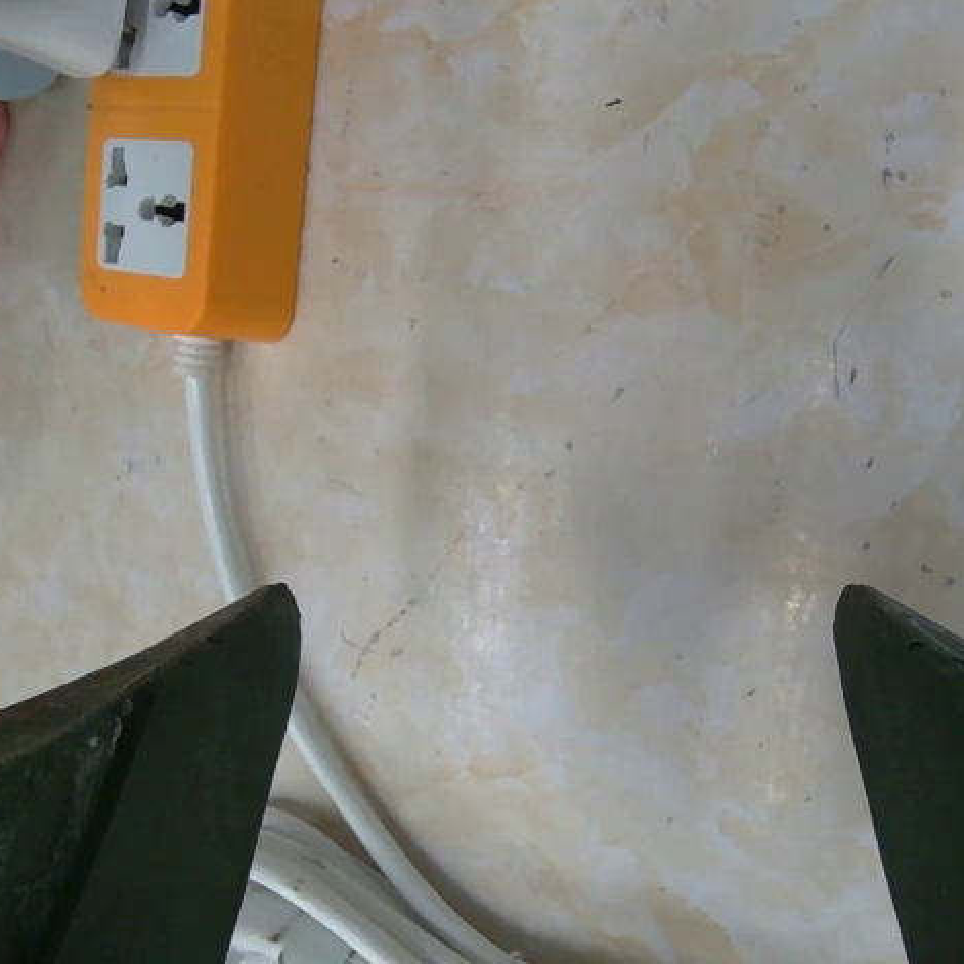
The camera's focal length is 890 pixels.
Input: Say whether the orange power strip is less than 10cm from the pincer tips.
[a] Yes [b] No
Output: b
